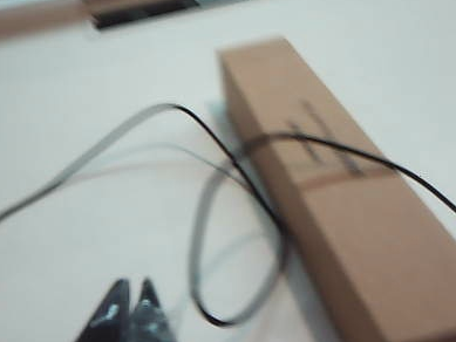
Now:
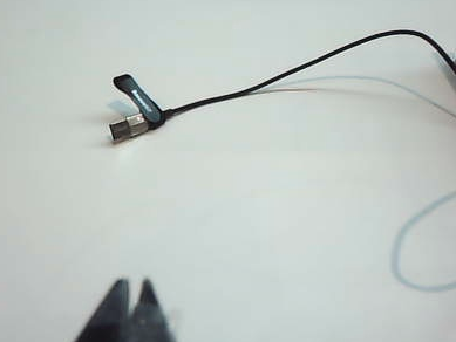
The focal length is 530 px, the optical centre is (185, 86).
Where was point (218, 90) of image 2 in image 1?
[19, 195]
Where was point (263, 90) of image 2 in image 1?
[61, 186]
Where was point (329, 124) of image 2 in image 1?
[120, 208]
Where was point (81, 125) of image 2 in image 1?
out of view
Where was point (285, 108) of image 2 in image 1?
[81, 199]
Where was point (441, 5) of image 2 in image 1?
[215, 45]
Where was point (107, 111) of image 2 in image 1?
out of view
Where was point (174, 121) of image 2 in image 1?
out of view
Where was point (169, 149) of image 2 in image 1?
out of view
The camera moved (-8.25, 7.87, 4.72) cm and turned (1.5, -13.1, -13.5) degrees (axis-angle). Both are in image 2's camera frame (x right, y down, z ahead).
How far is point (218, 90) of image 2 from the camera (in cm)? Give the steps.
In image 1: (19, 195)
Lens distortion: small
Without the rotation = (19, 195) rotated by (-1.5, 13.1, 13.5) degrees = (123, 178)
Parallax in x = 123 - 218 = -95 px
Pixels from centre = 123 - 185 = -62 px
Depth = (focal length · move right - pixels from centre · move ahead) / parallax = (530 · (-8.25) - (-62) · 4.72) / (-95) = (-4372.5 - (-292.64)) / (-95) = -4079.86 / (-95) = 42.9 cm
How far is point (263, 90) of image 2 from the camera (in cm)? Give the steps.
In image 1: (61, 186)
Lens distortion: small
Without the rotation = (61, 186) rotated by (-1.5, 13.1, 13.5) degrees = (162, 180)
Parallax in x = 162 - 263 = -101 px
Pixels from centre = 162 - 185 = -23 px
Depth = (focal length · move right - pixels from centre · move ahead) / parallax = (530 · (-8.25) - (-23) · 4.72) / (-101) = (-4372.5 - (-108.56)) / (-101) = -4263.94 / (-101) = 42.2 cm
